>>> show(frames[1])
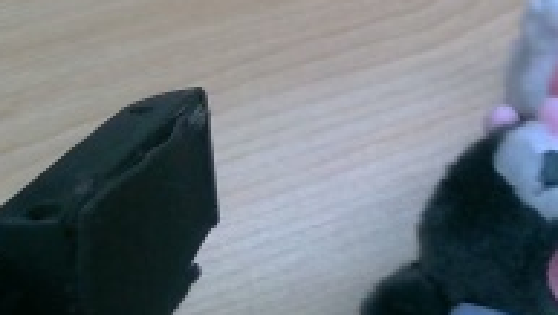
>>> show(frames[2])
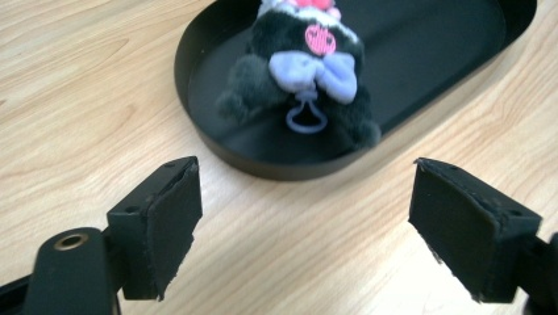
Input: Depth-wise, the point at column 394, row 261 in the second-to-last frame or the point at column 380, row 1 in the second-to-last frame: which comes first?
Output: the point at column 394, row 261 in the second-to-last frame
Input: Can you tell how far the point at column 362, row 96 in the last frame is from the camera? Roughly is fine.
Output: 167 mm
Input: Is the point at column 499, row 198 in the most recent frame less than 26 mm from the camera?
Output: no
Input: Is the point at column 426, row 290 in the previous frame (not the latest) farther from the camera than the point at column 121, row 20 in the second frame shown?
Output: no
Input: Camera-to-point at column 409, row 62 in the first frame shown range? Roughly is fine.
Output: 213 mm
